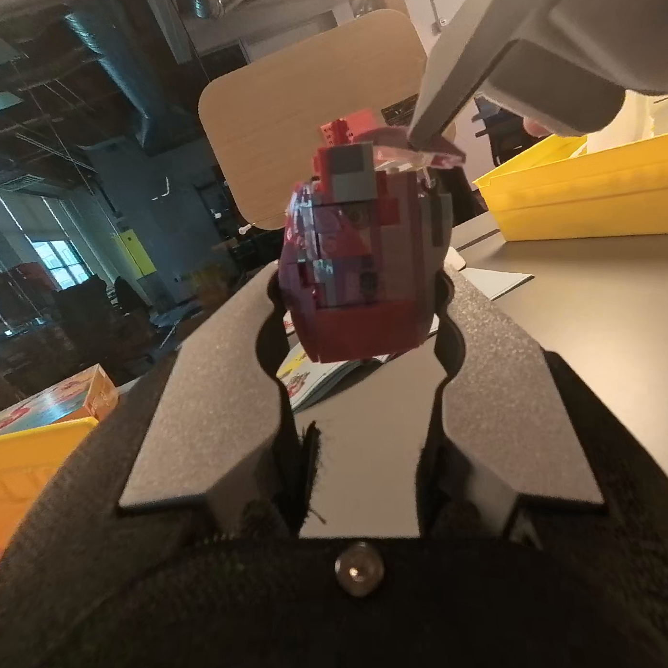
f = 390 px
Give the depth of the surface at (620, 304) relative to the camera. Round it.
The camera is 12 inches from the surface at (620, 304).
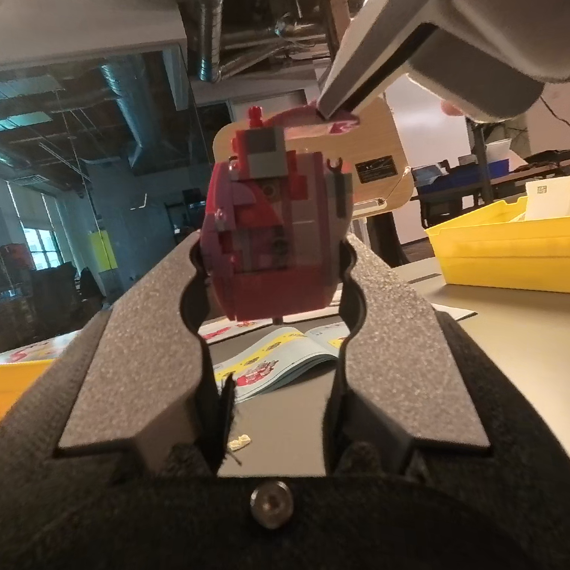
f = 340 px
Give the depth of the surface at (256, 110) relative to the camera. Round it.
The camera is 4 inches from the surface at (256, 110).
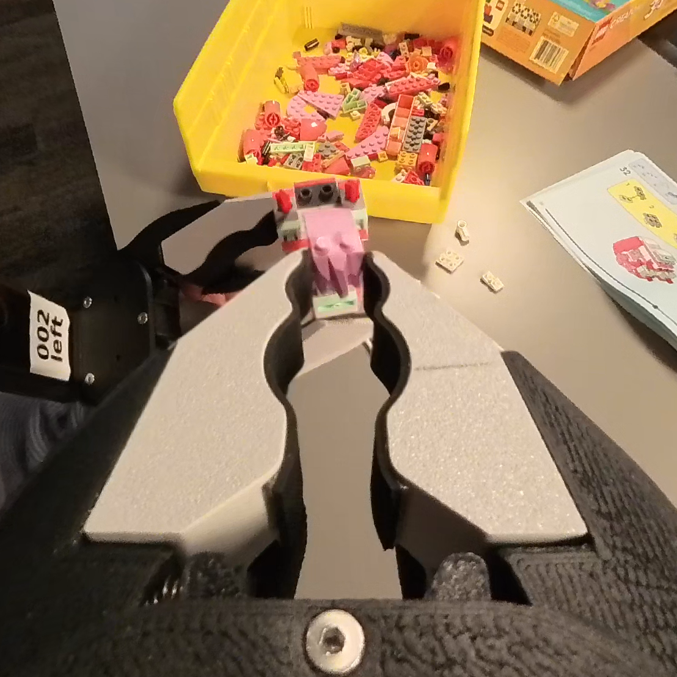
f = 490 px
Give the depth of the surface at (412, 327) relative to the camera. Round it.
The camera is 4 inches from the surface at (412, 327).
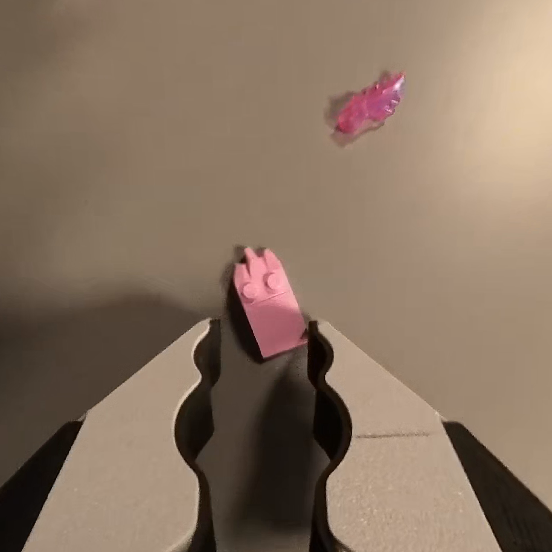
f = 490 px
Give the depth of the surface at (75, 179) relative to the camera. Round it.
The camera is 7 inches from the surface at (75, 179).
